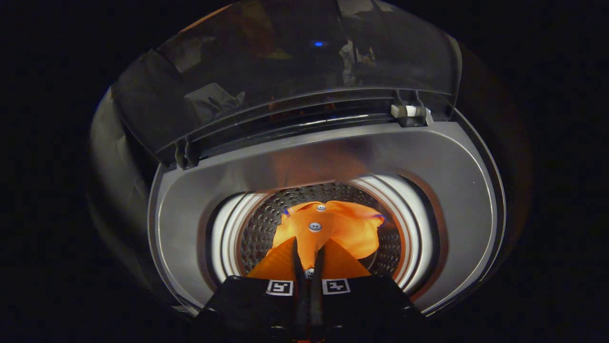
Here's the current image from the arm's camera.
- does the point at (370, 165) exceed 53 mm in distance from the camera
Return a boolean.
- True
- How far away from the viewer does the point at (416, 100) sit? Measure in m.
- 0.089 m.
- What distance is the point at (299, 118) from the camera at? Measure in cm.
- 11.9 cm.
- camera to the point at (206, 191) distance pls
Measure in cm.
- 14.2 cm.
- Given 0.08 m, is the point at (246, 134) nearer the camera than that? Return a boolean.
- False
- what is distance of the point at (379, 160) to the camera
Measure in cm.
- 11.8 cm.
